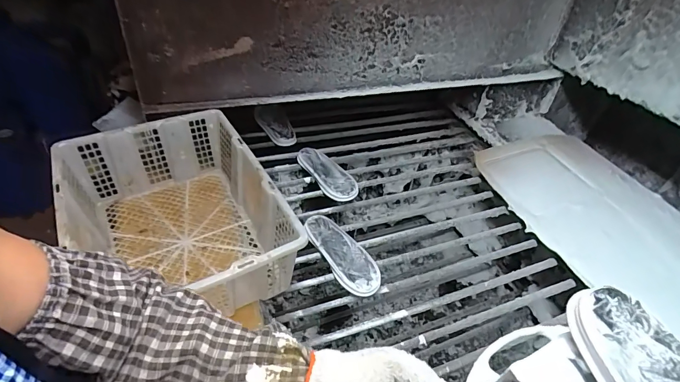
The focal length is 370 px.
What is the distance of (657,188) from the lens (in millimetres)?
1483

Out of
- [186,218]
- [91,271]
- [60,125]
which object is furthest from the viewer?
[60,125]

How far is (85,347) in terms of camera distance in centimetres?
29.0

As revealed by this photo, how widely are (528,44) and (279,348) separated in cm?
129.1

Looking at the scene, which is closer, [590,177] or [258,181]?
[258,181]

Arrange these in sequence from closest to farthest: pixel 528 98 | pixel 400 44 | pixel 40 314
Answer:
pixel 40 314, pixel 400 44, pixel 528 98

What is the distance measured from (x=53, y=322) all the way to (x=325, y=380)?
21.7cm

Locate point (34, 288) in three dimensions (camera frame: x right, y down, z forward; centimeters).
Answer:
(-21.0, 6.7, 25.6)

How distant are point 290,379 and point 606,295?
0.29 metres

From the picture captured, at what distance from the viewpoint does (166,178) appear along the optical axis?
94.4cm

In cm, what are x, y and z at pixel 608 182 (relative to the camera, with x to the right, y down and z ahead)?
(82.2, -2.5, 113.9)

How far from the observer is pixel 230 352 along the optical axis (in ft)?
1.15

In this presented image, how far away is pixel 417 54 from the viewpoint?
1085 mm

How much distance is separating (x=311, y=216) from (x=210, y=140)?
0.33m

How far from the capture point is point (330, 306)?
0.80m

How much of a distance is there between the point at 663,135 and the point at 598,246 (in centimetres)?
126.8

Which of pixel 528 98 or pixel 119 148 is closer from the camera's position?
pixel 119 148

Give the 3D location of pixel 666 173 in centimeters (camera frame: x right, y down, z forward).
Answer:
(127.2, -6.7, 144.9)

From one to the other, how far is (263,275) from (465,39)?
2.897ft

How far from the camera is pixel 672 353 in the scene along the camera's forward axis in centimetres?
30.4

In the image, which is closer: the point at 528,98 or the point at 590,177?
the point at 590,177

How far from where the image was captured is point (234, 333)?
367mm

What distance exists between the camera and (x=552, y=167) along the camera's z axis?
1.18 metres
